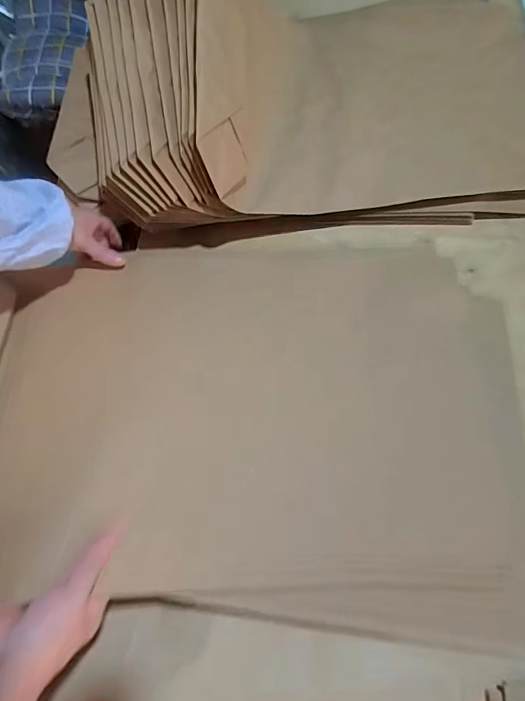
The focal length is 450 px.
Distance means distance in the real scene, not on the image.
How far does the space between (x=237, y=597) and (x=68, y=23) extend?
4.646 feet

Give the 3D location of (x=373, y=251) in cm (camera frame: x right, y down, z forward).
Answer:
(15.1, -13.9, 59.9)

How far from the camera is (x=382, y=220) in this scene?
0.626m

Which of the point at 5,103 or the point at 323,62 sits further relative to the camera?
the point at 5,103

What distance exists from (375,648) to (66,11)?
1.553m

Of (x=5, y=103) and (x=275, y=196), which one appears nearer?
(x=275, y=196)

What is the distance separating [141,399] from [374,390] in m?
0.271

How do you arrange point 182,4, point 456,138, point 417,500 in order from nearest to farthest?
point 417,500
point 182,4
point 456,138

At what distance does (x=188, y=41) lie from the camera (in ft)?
1.778

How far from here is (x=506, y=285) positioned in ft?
1.973

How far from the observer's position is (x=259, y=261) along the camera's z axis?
1.918 feet

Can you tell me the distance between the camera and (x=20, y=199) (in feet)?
1.509

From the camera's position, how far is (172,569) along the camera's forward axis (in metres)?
0.424

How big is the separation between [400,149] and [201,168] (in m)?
0.303

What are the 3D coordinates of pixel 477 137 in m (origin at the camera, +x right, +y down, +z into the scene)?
(0.323, -0.322, 0.638)

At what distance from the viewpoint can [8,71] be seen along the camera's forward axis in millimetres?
1095

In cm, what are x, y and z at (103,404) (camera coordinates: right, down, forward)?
(-17.9, 5.7, 51.1)

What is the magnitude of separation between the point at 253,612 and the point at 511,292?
0.493 meters

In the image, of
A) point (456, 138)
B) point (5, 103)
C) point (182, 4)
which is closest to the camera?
point (182, 4)

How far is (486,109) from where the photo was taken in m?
0.659

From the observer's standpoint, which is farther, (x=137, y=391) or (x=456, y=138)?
(x=456, y=138)

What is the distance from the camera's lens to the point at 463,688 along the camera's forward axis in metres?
0.454

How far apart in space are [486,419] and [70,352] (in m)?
0.491
